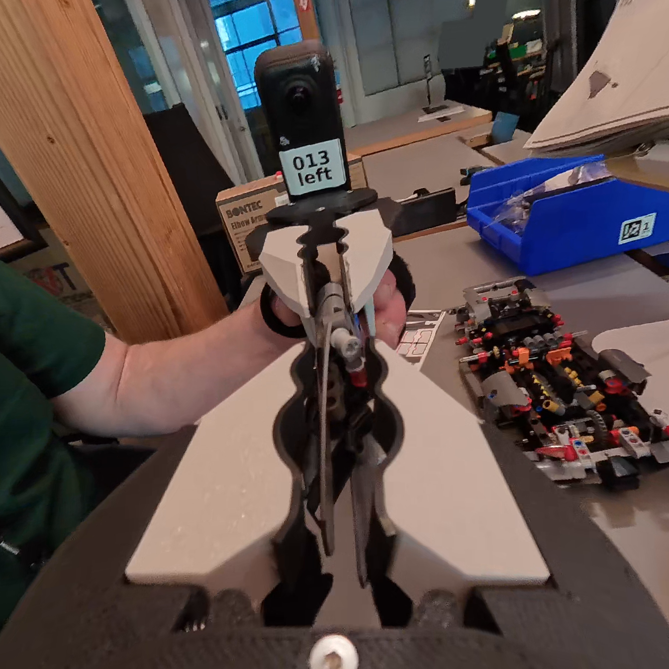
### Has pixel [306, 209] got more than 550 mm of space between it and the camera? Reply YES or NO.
NO.

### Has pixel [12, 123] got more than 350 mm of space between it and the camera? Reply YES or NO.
YES.

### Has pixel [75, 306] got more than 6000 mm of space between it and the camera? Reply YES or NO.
NO.

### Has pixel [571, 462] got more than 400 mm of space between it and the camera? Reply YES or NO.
NO.

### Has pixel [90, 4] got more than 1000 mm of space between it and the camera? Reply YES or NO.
NO.

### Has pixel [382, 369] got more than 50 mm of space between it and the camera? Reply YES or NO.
YES.

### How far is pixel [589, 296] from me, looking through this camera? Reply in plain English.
Seen from the camera, pixel [589, 296] lies at a depth of 481 mm.

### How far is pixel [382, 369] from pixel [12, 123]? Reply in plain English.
A string stretched from pixel [382, 369] to pixel [12, 123] would measure 821 mm.

